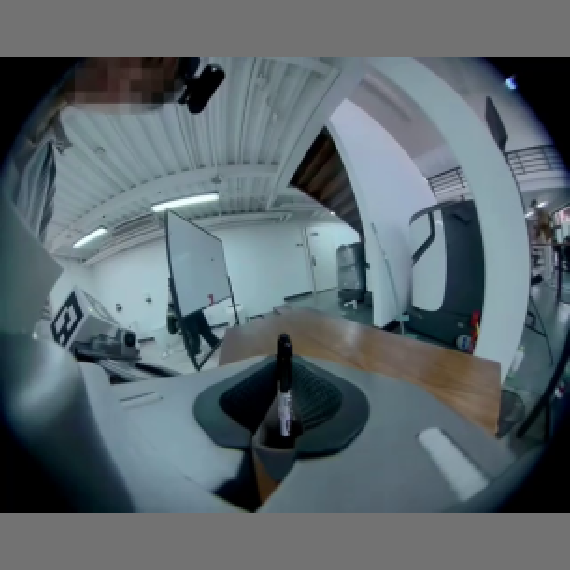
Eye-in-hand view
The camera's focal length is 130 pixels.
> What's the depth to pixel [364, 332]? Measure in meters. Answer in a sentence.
In this image, the depth of pixel [364, 332] is roughly 0.5 metres.
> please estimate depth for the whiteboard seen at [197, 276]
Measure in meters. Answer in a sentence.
Seen from the camera, the whiteboard seen at [197, 276] lies at a depth of 1.2 metres.
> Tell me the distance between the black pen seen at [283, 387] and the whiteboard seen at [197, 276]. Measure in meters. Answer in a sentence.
The segment joining the black pen seen at [283, 387] and the whiteboard seen at [197, 276] has a length of 1.4 metres.
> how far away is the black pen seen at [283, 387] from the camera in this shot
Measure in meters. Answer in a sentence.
Looking through the camera, the black pen seen at [283, 387] is about 0.1 metres away.
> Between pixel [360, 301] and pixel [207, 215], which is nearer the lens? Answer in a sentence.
From the camera's viewpoint, the closer of pixel [207, 215] and pixel [360, 301] is pixel [360, 301].
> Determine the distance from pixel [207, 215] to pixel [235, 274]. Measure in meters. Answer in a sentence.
The Euclidean distance from pixel [207, 215] to pixel [235, 274] measures 1.7 metres.
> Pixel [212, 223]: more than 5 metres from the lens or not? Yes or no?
no
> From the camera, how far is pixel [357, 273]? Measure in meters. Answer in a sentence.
The distance from the camera to pixel [357, 273] comes out to 2.2 metres.
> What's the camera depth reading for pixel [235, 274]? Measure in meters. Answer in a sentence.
The photo places pixel [235, 274] at a depth of 3.3 metres.
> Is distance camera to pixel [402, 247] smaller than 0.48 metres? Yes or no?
no
